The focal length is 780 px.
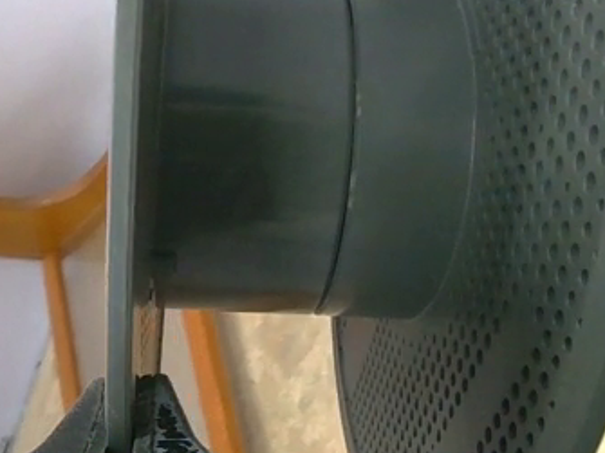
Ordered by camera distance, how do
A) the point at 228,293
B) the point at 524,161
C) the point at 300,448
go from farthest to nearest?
the point at 300,448, the point at 228,293, the point at 524,161

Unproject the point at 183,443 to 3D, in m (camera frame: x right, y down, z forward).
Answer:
(-0.016, 0.029, 0.102)

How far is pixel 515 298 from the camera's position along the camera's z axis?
0.14 metres

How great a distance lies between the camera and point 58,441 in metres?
0.10

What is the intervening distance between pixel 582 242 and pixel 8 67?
510 mm

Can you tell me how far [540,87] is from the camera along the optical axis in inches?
5.31

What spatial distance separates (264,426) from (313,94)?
0.32 metres

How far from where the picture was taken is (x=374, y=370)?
0.615ft

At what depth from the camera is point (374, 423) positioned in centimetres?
18.3

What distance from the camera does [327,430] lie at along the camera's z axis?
15.86 inches

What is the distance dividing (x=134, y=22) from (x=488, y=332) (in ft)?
0.28

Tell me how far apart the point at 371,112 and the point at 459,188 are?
0.073ft

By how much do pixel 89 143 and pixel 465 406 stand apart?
0.52m

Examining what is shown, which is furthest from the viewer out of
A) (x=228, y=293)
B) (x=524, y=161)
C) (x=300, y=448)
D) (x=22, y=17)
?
(x=22, y=17)

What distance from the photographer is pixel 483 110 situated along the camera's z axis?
0.15m

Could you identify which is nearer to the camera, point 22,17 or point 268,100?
point 268,100

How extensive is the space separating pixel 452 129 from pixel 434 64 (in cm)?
1.3

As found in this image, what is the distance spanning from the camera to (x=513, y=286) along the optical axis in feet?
0.45

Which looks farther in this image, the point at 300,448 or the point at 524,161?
the point at 300,448

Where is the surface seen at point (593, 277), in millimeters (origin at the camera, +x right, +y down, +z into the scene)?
(41, 7, 119)

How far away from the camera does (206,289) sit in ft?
0.52

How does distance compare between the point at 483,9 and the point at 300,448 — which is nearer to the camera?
the point at 483,9

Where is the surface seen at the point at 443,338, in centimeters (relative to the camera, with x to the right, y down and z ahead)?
(2.7, 2.2, 15.9)
